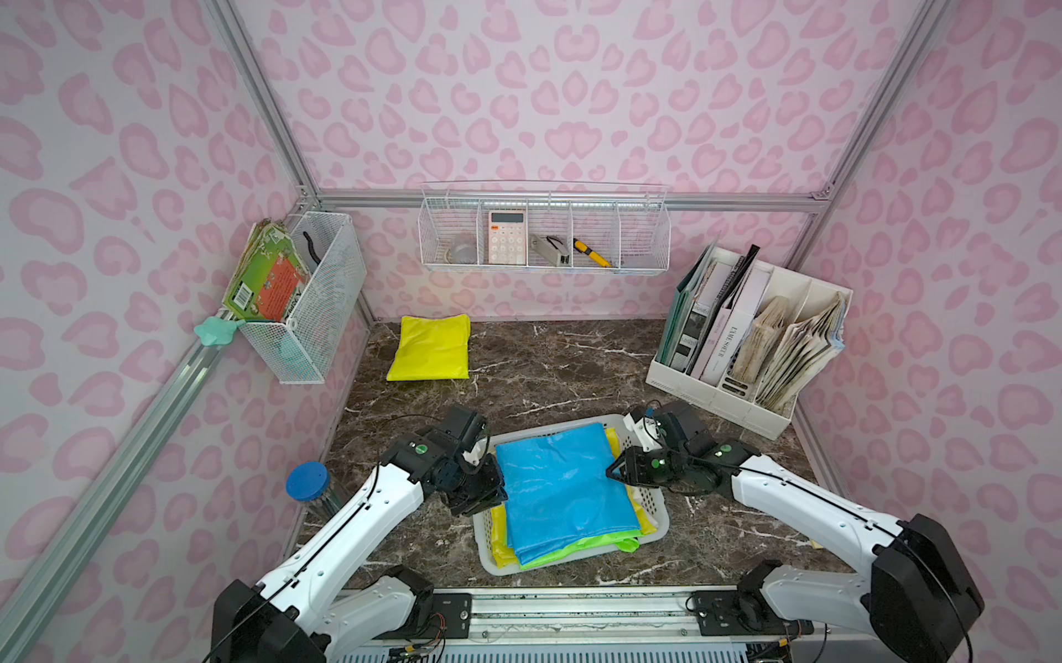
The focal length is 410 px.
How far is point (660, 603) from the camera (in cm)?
77.3
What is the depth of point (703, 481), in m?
0.602
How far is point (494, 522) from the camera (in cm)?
78.5
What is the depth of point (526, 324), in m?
1.233
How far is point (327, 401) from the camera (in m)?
1.065
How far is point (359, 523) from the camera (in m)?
0.467
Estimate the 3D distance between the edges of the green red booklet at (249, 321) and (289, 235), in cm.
17.5
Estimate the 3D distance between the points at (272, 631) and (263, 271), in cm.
59.6
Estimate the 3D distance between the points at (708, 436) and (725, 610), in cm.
34.9
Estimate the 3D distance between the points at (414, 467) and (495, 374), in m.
0.592
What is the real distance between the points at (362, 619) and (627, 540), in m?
0.429
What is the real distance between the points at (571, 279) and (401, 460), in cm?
77.1
